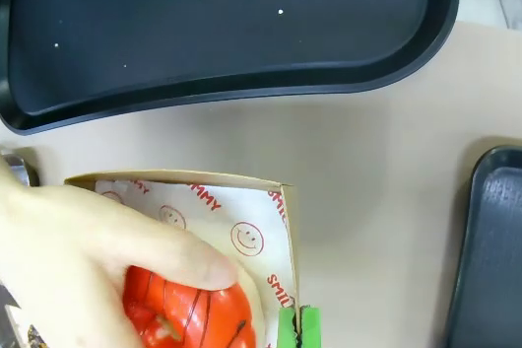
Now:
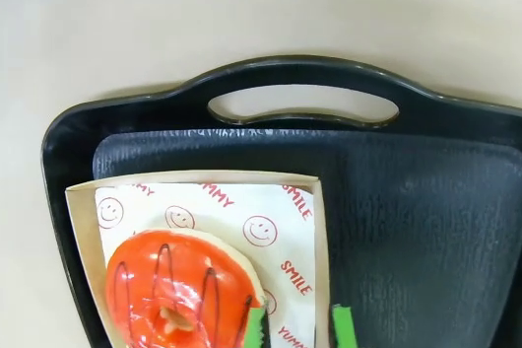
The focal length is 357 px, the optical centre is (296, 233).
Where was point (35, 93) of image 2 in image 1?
[437, 121]
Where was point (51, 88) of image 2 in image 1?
[455, 122]
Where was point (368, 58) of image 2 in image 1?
out of view
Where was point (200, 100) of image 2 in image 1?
out of view
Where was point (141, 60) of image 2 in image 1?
out of view
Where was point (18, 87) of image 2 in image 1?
[415, 111]
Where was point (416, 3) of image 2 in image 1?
out of view
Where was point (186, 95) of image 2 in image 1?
out of view
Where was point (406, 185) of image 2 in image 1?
out of view
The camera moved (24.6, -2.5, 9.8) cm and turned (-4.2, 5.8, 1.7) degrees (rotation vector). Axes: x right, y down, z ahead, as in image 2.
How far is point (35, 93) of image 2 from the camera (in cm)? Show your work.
Same point in image 1: (437, 121)
Lens distortion: too large to triangulate
Depth ≈ 16.9 cm
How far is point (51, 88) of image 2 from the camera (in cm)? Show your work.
Same point in image 1: (455, 122)
Lens distortion: too large to triangulate
Depth ≈ 16.7 cm
